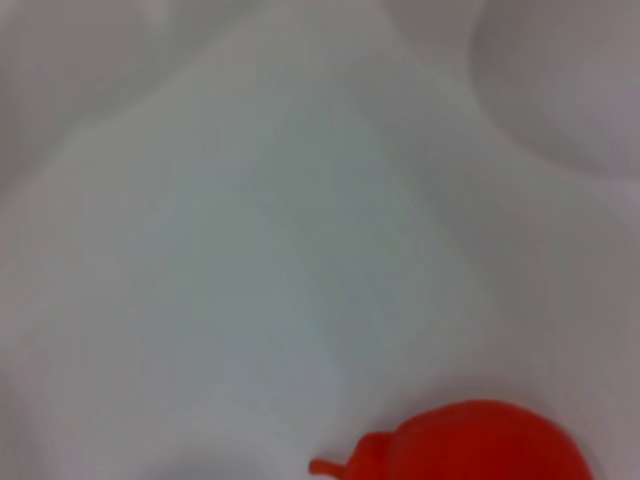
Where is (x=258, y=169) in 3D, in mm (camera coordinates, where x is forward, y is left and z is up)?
(296, 33, 35)

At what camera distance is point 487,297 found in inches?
10.18

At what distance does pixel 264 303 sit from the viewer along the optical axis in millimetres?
282

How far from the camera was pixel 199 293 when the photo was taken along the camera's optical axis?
29.1 centimetres

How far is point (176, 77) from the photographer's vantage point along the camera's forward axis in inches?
12.48

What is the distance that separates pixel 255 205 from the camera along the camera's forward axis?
0.961 ft

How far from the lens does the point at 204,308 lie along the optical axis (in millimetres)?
289

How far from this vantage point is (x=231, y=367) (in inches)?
11.01

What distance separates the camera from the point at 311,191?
28.7 centimetres
